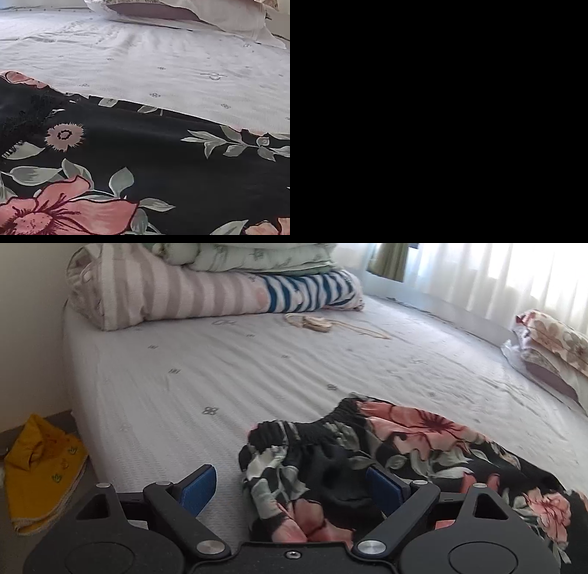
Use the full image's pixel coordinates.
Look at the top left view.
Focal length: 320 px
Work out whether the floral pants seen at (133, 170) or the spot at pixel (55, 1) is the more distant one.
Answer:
spot at pixel (55, 1)
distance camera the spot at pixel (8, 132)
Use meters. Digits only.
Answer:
0.214
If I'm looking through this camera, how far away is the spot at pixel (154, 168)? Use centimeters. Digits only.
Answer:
21.0
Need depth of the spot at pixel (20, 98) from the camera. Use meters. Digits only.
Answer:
0.265
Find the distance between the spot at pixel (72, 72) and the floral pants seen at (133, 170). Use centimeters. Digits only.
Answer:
27.2
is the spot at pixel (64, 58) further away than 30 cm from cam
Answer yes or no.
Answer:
yes
